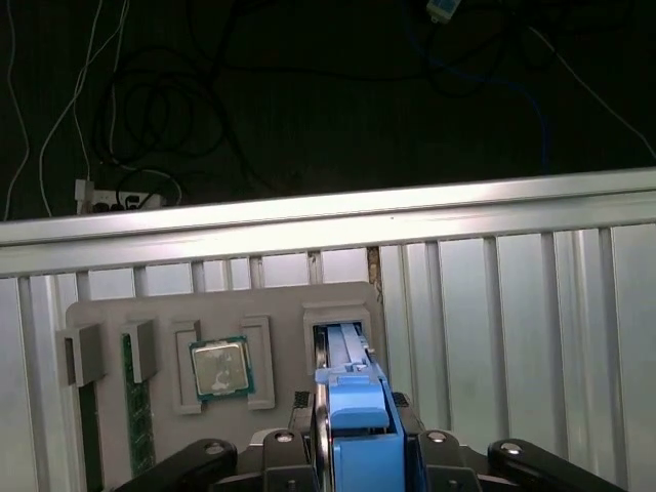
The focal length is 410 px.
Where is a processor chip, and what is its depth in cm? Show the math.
Location: (220, 367)
Opposite edges: (194, 373), (250, 364)
Size in the image = sqrt((250 - 194)^2 + (373 - 364)^2) = 57 px
Real size ≈ 3.7 cm
Distance from the camera = focal length * real size / size in the image = 410 * 3.7 / 57 = 26.6 cm
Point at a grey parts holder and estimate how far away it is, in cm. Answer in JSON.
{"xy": [277, 302], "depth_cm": 26.9}
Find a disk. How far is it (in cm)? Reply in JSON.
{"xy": [354, 420], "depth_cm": 12.1}
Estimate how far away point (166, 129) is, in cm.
110.9
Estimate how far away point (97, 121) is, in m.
1.113
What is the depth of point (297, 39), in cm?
109.9
